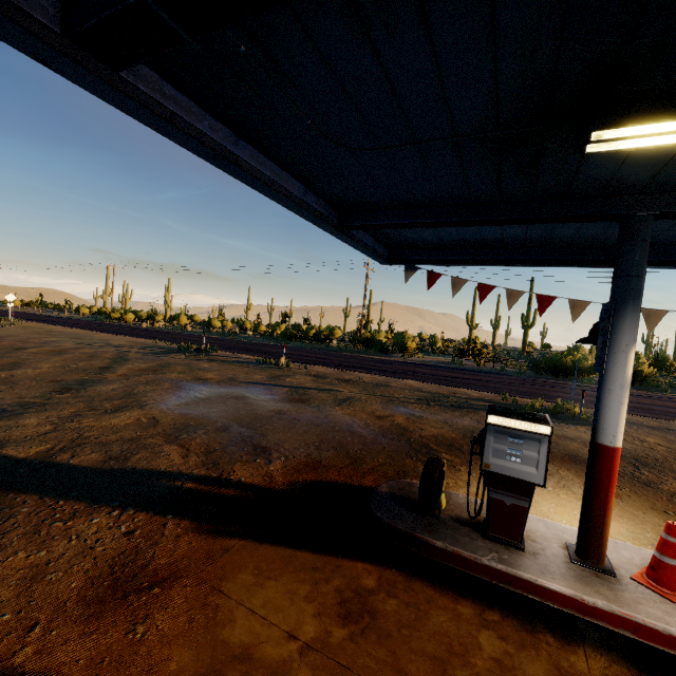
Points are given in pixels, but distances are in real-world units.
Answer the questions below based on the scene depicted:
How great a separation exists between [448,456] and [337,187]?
5.66 metres

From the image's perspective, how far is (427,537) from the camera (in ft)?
13.2

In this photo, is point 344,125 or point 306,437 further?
point 306,437

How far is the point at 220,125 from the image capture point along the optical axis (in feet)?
9.90

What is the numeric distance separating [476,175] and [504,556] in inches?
165

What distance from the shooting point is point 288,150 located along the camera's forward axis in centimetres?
341

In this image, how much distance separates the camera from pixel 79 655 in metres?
2.50

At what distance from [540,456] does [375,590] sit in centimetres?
228

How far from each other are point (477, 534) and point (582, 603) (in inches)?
43.3

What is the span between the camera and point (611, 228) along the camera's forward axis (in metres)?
4.71

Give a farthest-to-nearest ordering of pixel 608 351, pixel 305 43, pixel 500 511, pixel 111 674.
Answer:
1. pixel 500 511
2. pixel 608 351
3. pixel 111 674
4. pixel 305 43

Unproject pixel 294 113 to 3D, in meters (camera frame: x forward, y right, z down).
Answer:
(2.78, -0.36, -1.85)

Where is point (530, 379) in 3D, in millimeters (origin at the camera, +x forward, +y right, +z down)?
(19719, 11246, 2434)

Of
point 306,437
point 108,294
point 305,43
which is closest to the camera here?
point 305,43

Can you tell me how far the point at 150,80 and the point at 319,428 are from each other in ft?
23.3

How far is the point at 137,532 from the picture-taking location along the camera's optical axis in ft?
12.9

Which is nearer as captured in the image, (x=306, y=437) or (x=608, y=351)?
(x=608, y=351)

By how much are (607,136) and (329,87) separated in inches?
77.8

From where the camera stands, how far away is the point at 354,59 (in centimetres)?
215

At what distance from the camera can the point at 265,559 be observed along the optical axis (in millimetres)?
3666

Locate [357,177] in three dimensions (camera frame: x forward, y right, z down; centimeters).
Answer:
(389, 22, -184)

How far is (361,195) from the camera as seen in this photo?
4422mm

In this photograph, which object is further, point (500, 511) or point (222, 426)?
point (222, 426)
